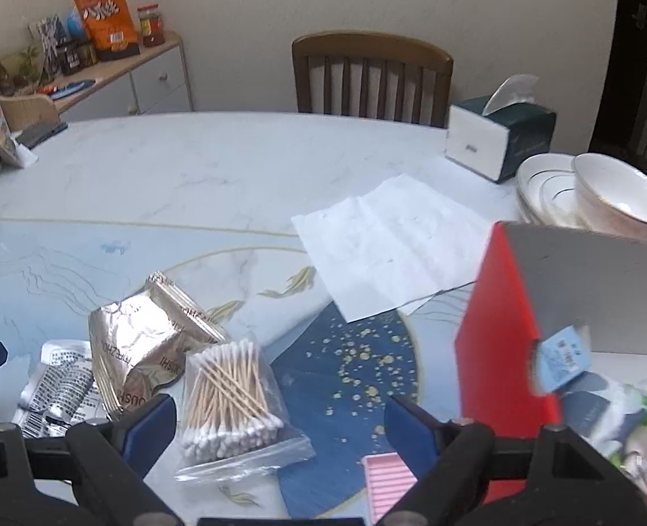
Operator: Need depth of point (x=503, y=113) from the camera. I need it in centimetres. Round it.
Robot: approx. 44cm
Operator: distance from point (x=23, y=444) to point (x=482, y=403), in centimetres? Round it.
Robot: approx. 22cm
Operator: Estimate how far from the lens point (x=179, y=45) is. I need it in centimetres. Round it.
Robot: approx. 112cm
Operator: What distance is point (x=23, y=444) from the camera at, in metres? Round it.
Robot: approx. 0.07m
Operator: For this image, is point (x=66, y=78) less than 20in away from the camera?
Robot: no
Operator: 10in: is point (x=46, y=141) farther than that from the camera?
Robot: yes
